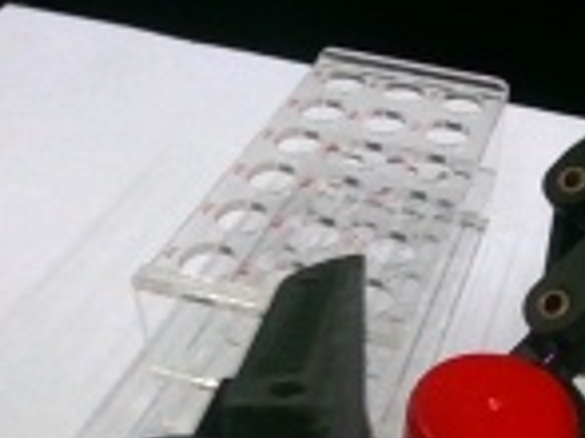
What's the z-distance of the surface at (364, 157) from the camera? Round it. 31 cm.
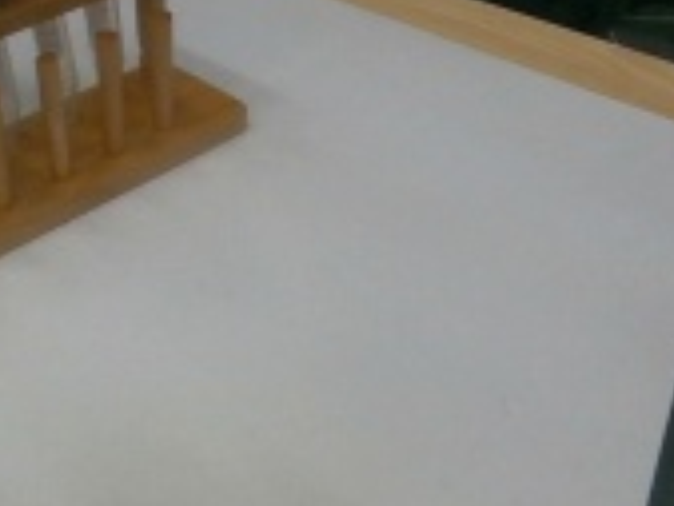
What's the z-distance of the surface at (301, 360) from the camera? Round it. 32 cm.
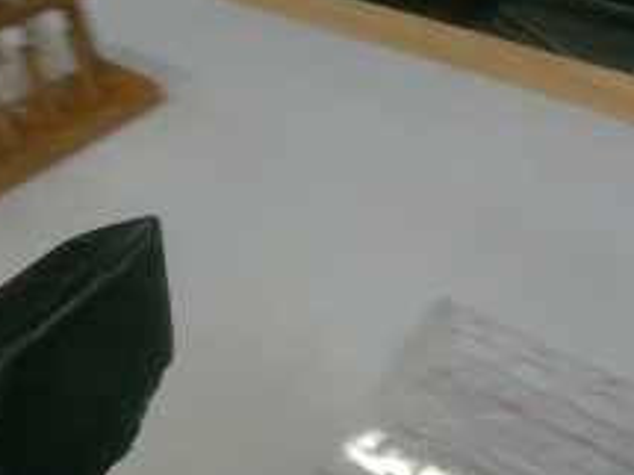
What's the z-distance of the surface at (69, 199) from the camera? Round it. 41 cm.
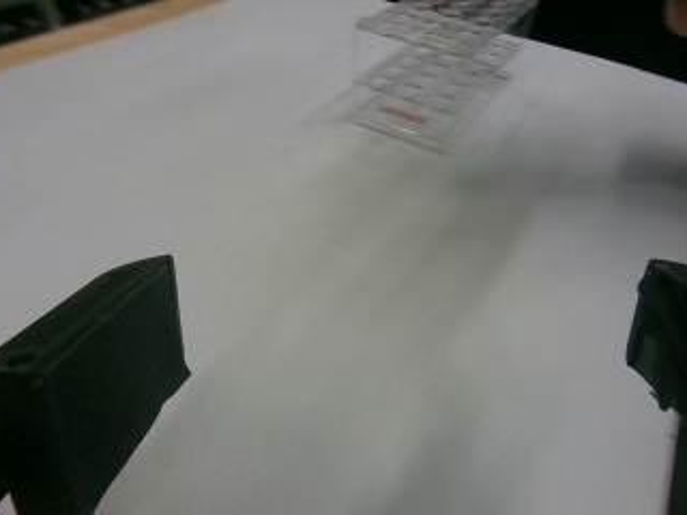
What's the z-distance of the surface at (99, 445) from the camera? Round it. 7 cm.
